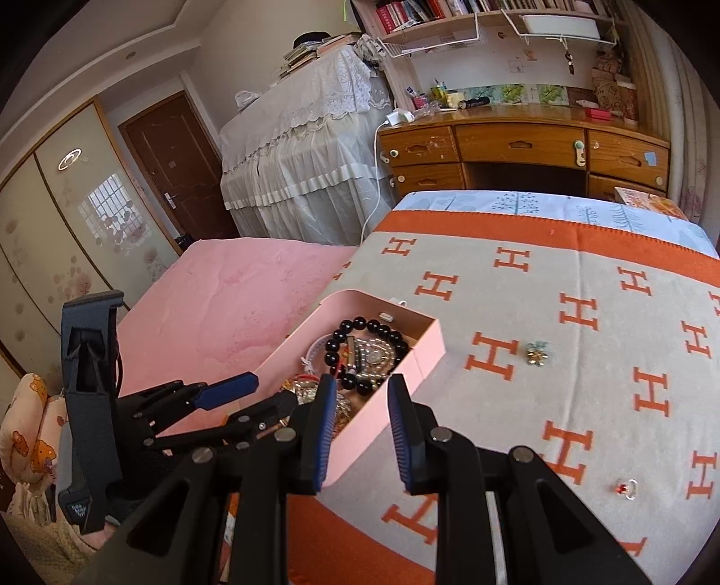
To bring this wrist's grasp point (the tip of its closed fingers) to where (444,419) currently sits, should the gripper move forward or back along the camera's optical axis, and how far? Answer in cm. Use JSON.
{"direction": "forward", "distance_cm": 8.2}

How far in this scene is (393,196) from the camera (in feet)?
4.133

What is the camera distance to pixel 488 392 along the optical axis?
21.1 centimetres

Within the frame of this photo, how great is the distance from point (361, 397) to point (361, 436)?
52mm

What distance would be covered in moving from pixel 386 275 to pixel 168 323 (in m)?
0.968

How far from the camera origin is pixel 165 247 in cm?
199.7

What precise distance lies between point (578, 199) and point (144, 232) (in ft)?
9.107

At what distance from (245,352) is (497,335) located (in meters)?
0.530

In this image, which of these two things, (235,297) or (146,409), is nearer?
(146,409)

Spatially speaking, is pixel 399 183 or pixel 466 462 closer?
pixel 466 462

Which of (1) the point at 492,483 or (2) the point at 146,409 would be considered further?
(2) the point at 146,409

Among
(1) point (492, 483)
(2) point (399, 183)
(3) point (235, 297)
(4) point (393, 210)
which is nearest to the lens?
(1) point (492, 483)

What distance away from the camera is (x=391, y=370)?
0.842 ft

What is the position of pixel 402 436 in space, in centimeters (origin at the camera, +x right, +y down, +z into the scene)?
(1.3, 4.0, 8.1)

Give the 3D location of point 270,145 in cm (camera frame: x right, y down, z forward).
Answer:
(-54.4, -99.1, 137.4)

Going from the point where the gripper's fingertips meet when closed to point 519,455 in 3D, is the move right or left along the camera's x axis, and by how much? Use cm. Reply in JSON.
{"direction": "right", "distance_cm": 4.6}

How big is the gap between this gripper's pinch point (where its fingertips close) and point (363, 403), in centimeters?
12.8

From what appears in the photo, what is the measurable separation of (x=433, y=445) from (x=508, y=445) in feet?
0.492

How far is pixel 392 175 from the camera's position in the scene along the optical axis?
1.159 m

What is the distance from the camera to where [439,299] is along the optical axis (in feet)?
1.015

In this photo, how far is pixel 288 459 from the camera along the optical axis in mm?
71

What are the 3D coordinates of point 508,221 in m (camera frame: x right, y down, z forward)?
(0.226, -0.136, 0.363)

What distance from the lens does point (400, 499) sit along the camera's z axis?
0.174 meters

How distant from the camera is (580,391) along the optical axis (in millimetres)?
171

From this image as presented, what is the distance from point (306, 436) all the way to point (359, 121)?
1341 mm

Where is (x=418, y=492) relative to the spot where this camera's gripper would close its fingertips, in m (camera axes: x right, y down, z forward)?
(0.016, 0.016, -0.063)

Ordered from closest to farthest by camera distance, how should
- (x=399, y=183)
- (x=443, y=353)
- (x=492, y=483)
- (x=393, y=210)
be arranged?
1. (x=492, y=483)
2. (x=443, y=353)
3. (x=393, y=210)
4. (x=399, y=183)
